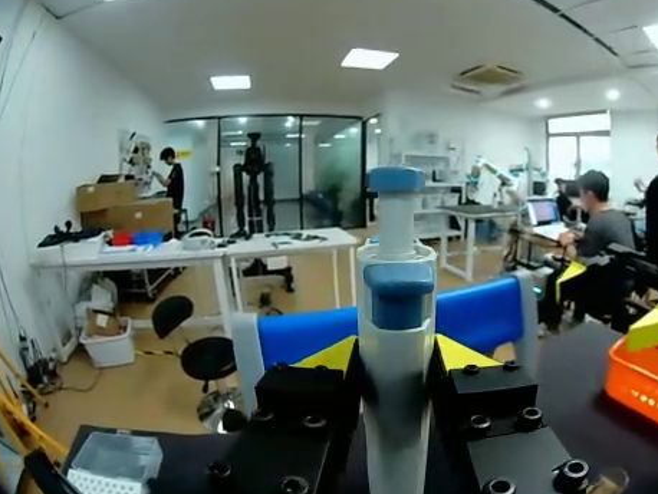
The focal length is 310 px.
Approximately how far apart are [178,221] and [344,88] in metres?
3.33

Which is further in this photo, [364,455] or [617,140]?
[617,140]

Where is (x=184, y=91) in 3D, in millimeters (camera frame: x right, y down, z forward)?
(-2527, -2438, 4167)

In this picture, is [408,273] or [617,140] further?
[617,140]

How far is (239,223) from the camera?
3.06 meters

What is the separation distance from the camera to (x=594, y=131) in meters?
3.69

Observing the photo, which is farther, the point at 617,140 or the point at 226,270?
the point at 617,140

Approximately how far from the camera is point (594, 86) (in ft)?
8.14

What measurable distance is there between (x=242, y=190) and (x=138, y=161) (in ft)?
7.41

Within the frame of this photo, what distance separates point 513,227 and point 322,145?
176.77 inches

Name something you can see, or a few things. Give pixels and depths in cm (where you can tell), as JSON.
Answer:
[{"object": "blue stand", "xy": [489, 313], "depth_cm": 26.5}, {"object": "pipette", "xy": [394, 296]}]

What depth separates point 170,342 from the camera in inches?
79.22

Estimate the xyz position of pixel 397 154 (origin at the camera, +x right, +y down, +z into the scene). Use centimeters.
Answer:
(104.7, -146.0, 455.9)

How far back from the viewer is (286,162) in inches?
222.77

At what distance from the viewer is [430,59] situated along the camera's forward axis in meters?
3.08

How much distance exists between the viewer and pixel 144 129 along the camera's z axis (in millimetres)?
4016

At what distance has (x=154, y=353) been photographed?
184.8cm

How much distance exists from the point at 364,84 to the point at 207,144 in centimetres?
311.1
